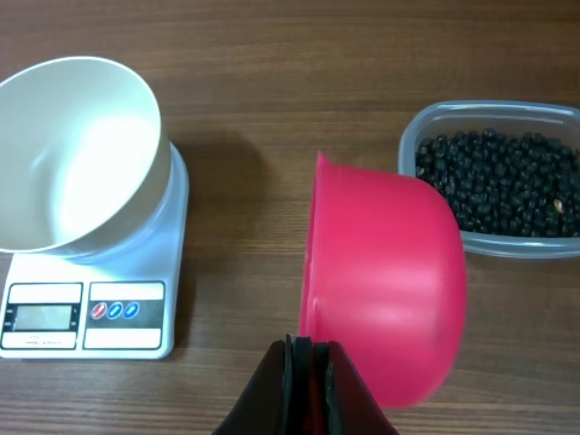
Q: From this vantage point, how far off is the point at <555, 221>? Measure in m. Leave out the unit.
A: 0.282
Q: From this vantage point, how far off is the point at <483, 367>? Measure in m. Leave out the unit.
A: 0.299
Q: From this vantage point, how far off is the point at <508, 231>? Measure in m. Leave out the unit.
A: 0.286
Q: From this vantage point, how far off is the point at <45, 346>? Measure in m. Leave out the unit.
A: 0.331
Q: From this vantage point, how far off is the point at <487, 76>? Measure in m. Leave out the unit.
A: 0.396
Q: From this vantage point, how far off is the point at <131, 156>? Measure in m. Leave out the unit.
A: 0.357
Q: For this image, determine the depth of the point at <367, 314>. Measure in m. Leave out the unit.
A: 0.105
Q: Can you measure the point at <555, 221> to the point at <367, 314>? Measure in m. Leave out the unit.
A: 0.252
